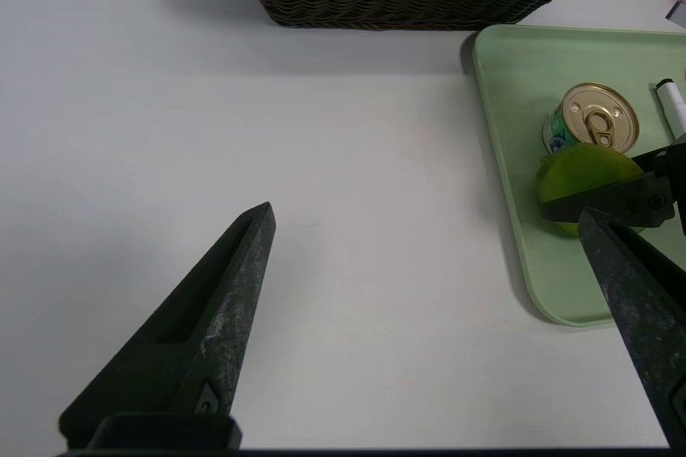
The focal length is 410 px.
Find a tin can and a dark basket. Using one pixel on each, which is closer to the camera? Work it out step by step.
Tin can: at (592, 118), depth ≈ 31.7 cm
Dark basket: at (471, 18), depth ≈ 35.4 cm
Comparison: 31.7 < 35.4
Closer to the camera: tin can
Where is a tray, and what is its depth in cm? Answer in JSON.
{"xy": [536, 61], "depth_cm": 37.4}
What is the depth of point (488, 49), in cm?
36.8
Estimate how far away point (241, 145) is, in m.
0.295
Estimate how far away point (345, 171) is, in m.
0.303
